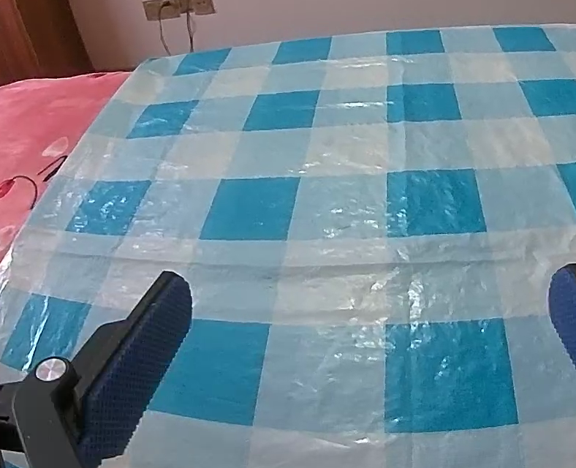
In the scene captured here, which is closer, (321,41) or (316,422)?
(316,422)

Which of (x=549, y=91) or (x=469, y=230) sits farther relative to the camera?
(x=549, y=91)

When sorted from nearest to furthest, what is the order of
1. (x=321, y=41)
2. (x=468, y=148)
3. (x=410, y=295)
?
(x=410, y=295)
(x=468, y=148)
(x=321, y=41)

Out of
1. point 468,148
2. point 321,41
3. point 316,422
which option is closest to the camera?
point 316,422

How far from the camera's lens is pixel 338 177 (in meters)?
0.29

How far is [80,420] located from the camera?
0.07 meters

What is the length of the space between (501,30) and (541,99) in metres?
0.14

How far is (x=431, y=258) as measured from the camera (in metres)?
0.23

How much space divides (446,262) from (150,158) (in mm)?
239

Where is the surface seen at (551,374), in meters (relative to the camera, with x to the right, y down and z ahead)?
(0.113, 0.069, 0.171)

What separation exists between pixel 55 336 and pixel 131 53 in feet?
6.32

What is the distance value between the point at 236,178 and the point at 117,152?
0.419ft

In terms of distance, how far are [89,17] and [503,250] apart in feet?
7.02

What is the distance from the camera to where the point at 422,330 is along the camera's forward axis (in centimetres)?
20.4

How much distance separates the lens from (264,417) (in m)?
0.19

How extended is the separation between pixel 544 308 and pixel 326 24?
1.48m

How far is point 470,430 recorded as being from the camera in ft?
0.55

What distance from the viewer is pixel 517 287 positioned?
0.21m

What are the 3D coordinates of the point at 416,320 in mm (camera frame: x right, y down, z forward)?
(60, 43, 209)

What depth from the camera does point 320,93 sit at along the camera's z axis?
0.37m

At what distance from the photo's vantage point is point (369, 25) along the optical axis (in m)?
1.40

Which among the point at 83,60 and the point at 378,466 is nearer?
the point at 378,466

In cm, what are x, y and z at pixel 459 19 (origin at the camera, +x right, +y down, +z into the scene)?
(54.9, -69.2, 126.0)
